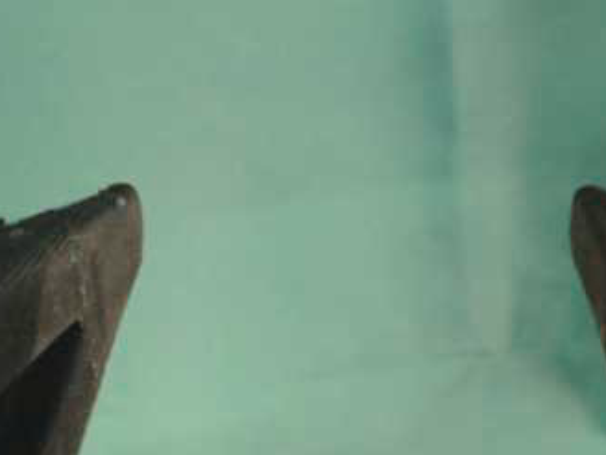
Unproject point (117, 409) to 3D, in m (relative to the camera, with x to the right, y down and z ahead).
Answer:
(-0.070, 0.069, 0.452)

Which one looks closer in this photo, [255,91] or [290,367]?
[255,91]

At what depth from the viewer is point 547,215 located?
421 millimetres

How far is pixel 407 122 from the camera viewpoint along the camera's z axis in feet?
1.306

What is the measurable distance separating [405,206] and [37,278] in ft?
0.965

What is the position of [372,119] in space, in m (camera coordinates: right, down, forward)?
(0.023, -0.037, 0.397)

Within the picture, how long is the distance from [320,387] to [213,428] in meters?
0.045

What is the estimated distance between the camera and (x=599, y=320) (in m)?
0.150

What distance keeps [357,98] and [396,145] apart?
0.074 feet

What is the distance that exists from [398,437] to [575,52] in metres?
0.170

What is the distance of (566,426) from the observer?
0.471 meters

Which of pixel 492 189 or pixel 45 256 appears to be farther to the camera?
pixel 492 189

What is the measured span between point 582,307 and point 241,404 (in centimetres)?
13.5

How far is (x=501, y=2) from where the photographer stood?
38.0cm

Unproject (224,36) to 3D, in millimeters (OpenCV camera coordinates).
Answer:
(-25, -62, 378)

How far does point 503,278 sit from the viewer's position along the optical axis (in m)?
0.433

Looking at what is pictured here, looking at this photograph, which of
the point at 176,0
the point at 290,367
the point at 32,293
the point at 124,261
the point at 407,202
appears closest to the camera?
the point at 32,293

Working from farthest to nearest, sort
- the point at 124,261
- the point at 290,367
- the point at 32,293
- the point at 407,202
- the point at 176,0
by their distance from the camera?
the point at 290,367, the point at 407,202, the point at 176,0, the point at 124,261, the point at 32,293

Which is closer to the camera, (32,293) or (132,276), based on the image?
(32,293)

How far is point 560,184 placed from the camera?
0.415 metres

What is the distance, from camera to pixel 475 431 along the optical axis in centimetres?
46.9

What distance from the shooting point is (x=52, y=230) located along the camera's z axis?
140 millimetres

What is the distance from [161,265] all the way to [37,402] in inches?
11.04
